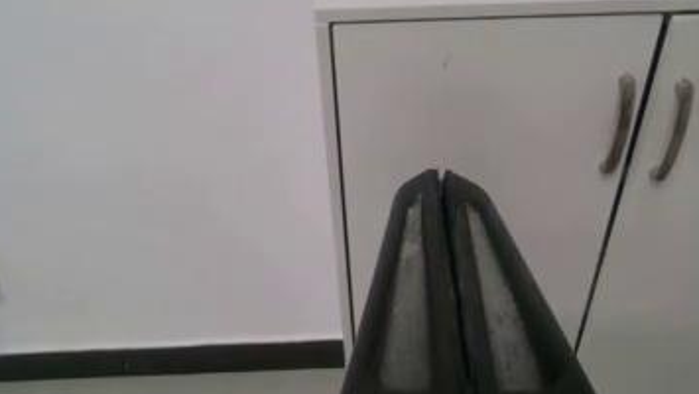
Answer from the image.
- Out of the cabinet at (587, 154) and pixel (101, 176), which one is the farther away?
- pixel (101, 176)
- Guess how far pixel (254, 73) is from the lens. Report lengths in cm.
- ~79.4 cm
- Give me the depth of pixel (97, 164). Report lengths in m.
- ~0.872 m
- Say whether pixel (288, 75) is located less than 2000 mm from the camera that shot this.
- yes
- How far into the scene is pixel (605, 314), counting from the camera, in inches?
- ~26.2 in
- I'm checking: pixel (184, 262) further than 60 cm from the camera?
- yes
